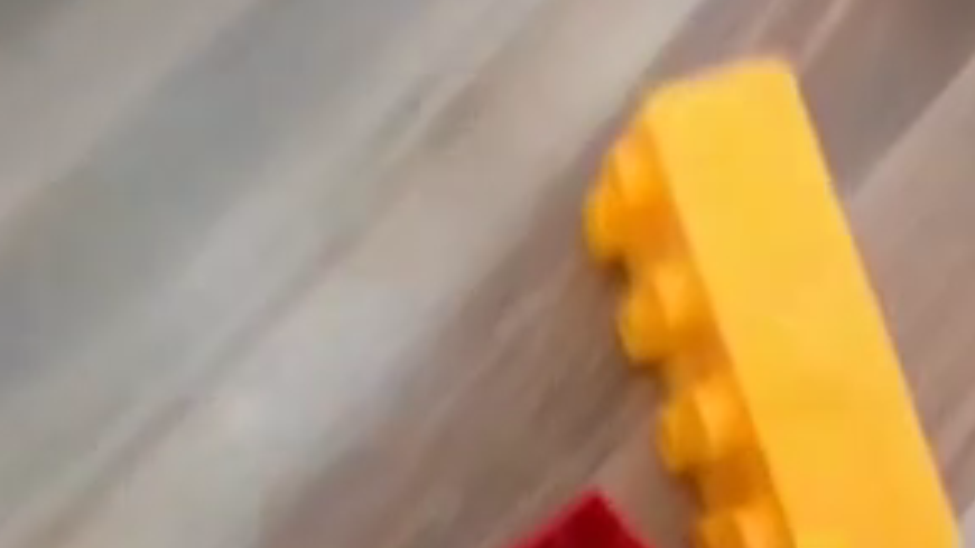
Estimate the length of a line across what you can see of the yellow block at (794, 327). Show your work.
True span ≈ 3.0 cm
Edge pixels: (662, 375), (875, 299)
Span in pixels = √((875 - 662)² + (375 - 299)²) = 226 px
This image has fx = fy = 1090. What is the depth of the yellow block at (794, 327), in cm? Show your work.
Depth = focal length × true span / span in pixels = 1090 × 3.0 / 226 = 14.5 cm
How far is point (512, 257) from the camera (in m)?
0.168
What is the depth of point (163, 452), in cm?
16.2
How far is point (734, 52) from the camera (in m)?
0.174
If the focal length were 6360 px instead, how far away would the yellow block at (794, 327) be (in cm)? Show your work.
Depth = focal length × true span / span in pixels = 6360 × 3.0 / 226 = 84.4 cm
